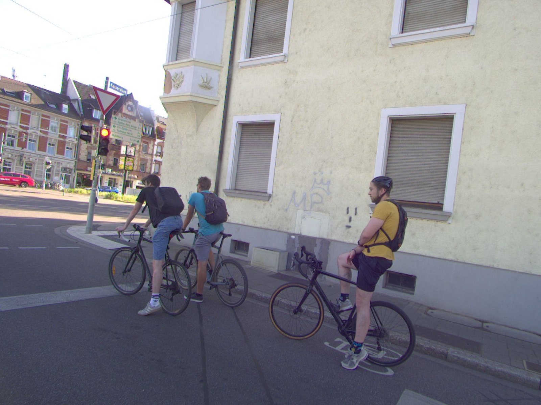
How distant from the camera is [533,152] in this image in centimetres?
526

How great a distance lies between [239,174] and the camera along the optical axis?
9028 millimetres

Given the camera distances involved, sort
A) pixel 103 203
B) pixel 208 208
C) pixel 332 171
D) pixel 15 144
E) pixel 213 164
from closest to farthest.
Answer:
pixel 208 208, pixel 332 171, pixel 213 164, pixel 103 203, pixel 15 144

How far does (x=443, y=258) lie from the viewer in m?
5.90

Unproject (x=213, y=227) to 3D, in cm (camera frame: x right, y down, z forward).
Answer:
(-85, 37, 509)

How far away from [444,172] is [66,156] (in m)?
63.0

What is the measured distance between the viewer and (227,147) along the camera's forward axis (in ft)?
29.9

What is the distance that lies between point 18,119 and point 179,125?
52824mm

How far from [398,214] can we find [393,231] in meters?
0.17

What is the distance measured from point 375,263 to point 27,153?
60.6m

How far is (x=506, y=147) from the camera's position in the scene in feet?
18.0

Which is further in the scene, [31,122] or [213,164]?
[31,122]

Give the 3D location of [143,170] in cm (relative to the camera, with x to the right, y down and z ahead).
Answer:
(-2478, -607, 6743)

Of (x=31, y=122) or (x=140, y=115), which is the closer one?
(x=31, y=122)

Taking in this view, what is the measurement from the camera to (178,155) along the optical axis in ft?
33.5

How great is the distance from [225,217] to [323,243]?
9.57ft

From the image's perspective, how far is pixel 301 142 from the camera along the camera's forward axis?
7.74 metres

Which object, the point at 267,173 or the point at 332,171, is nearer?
the point at 332,171

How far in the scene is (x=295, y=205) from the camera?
772 cm

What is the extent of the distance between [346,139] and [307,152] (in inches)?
37.5

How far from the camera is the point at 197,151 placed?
9.78 metres

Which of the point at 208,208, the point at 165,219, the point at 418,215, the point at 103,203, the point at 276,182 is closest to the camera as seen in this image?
the point at 165,219

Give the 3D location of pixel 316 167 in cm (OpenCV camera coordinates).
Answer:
(104, -75, 751)
